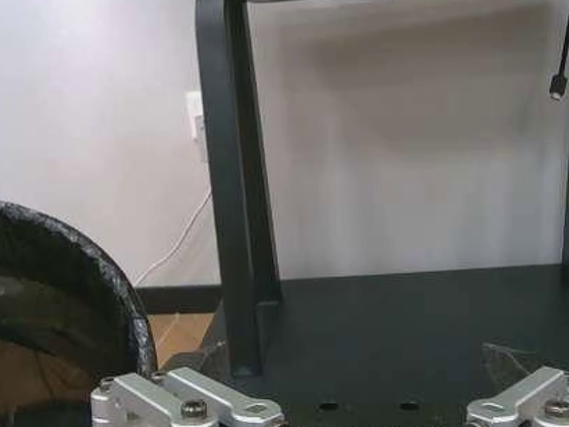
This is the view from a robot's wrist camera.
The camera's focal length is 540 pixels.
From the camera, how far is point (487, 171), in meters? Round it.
0.95 m
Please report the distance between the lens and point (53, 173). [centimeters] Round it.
108 cm
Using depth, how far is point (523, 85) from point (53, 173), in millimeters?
874 mm
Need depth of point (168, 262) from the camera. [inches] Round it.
43 in
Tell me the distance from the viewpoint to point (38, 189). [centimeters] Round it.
109 cm
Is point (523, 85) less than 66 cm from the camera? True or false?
false
